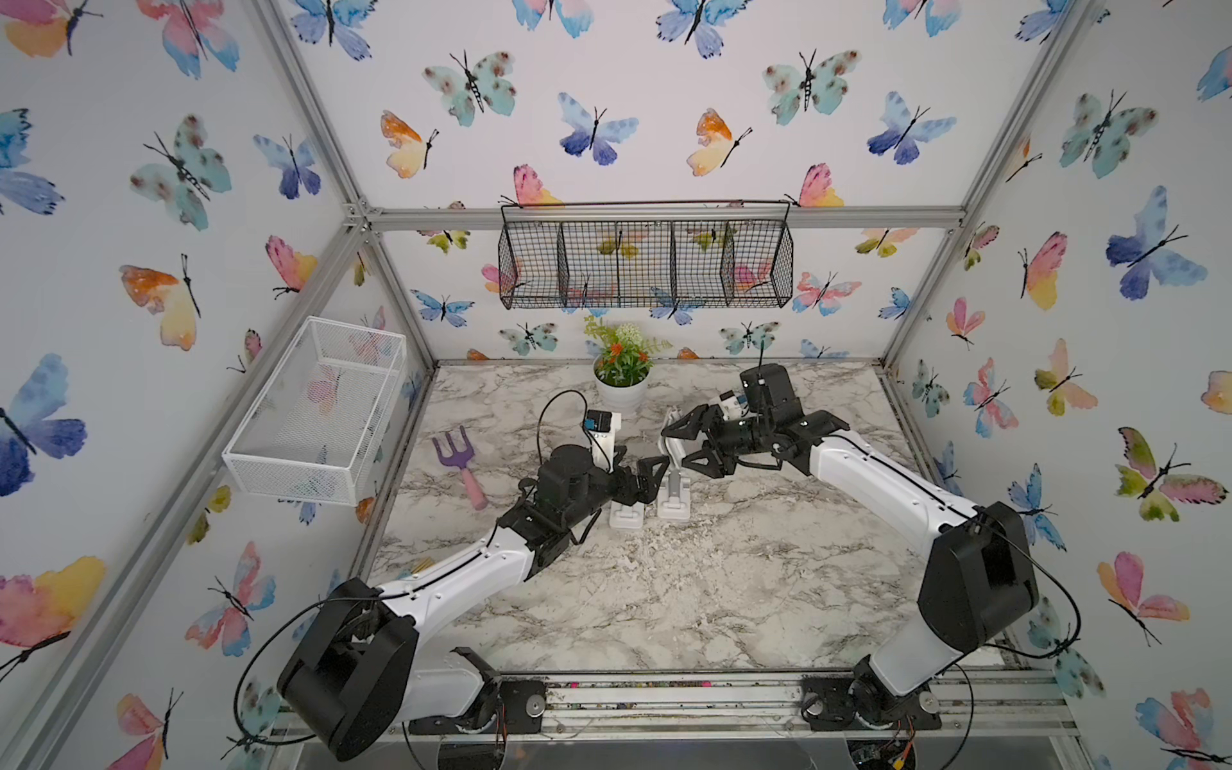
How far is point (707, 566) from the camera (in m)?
0.903
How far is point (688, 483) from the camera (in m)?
1.000
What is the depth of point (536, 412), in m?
1.136
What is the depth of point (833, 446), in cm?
58.5
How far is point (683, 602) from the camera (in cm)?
86.2
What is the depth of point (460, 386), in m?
1.189
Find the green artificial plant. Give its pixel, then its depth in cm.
(627, 361), 98.3 cm
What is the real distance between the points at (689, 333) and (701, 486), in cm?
40.0
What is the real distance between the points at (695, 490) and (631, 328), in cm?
37.3
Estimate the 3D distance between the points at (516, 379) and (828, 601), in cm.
83.9
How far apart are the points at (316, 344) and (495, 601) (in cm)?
52.8
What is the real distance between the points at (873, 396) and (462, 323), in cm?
101.6
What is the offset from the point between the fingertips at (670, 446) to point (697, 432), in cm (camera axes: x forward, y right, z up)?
-7.0, 3.6, 2.7
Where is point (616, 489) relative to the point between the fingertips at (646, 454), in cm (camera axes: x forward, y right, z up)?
-8.6, -4.7, -4.5
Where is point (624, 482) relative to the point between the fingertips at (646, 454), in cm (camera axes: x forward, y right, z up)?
-9.8, -3.5, -3.1
